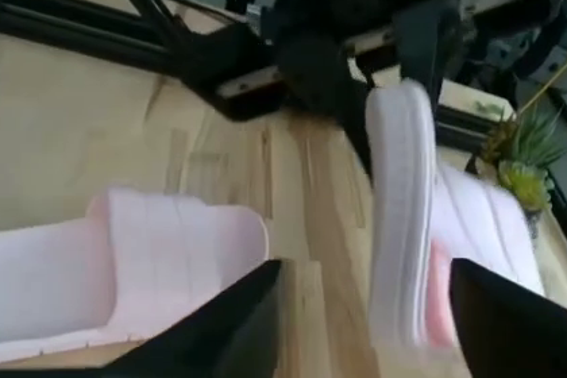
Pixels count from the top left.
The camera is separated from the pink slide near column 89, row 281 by 0.29 metres.
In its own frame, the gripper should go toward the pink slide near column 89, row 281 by 0.17 metres left and 0.10 metres down.
